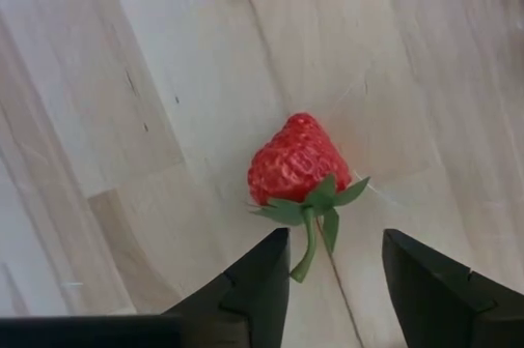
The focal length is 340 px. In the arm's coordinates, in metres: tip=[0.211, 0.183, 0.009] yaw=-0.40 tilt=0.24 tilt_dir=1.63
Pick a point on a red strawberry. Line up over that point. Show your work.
Red strawberry: at (293, 165)
Spot straight below the gripper: (345, 230)
Gap right in the picture: about -0.015 m
Gap up in the picture: about 0.026 m
Picture right, in the arm's axes = (cos(yaw), sin(yaw)) = (cos(-0.40), sin(-0.40)) = (0.921, -0.389)
Picture up, in the arm's axes = (-sin(yaw), cos(yaw)) = (0.389, 0.921)
Move = gap right * picture right + gap up * picture up = -0.015 * (0.921, -0.389) + 0.026 * (0.389, 0.921) = (-0.004, 0.030) m
Goal = tip + move = (0.211, 0.183) + (-0.004, 0.030) = (0.207, 0.213) m
Length of the move = sqrt((-0.004)^2 + 0.030^2) = 0.030 m
Lined up to begin with (within 0.02 m)? 0.030 >= 0.02, so no
